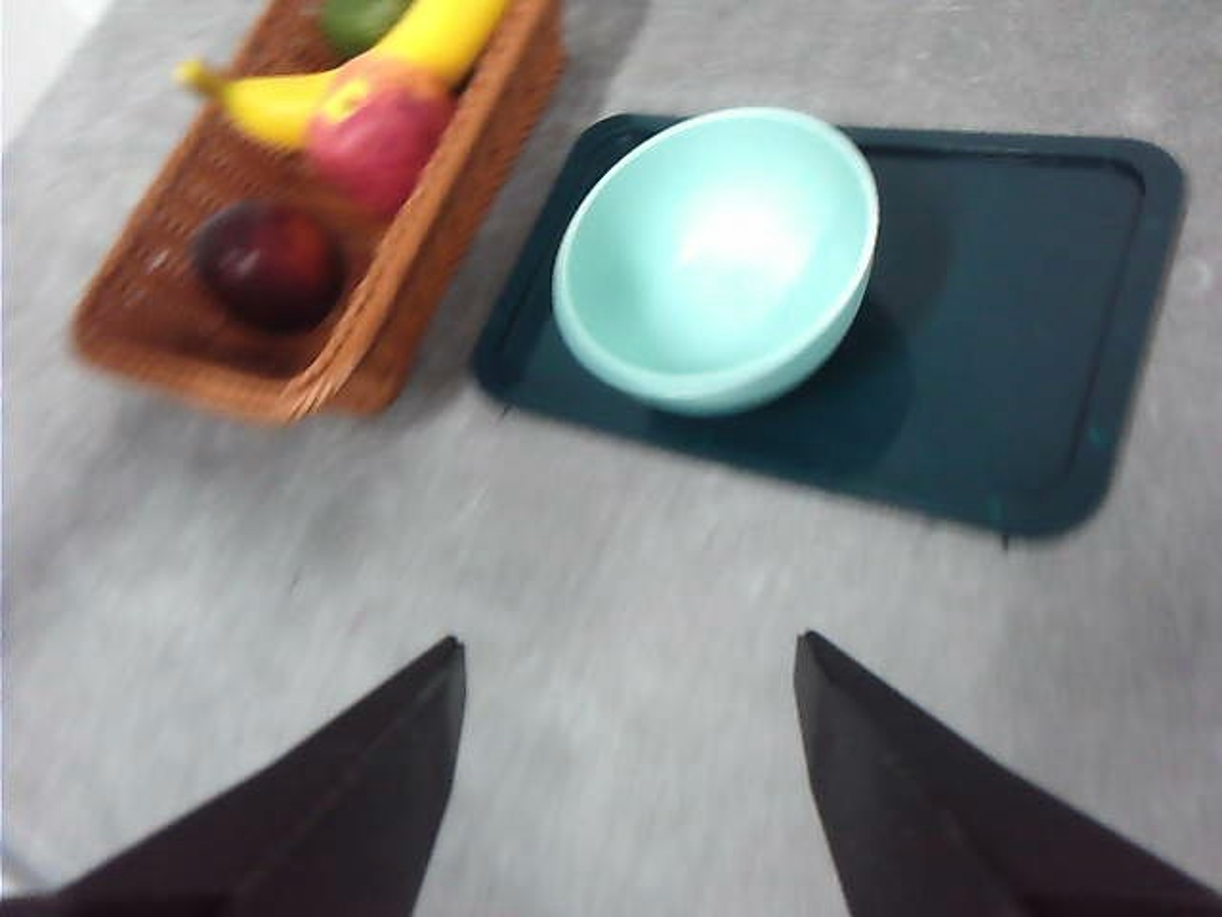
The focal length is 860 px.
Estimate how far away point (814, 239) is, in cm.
34.6
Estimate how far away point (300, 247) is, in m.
0.43
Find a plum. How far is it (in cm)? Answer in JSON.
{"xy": [273, 266], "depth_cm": 42.1}
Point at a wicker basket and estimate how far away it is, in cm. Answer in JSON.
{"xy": [394, 285], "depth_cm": 37.6}
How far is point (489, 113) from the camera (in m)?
0.40
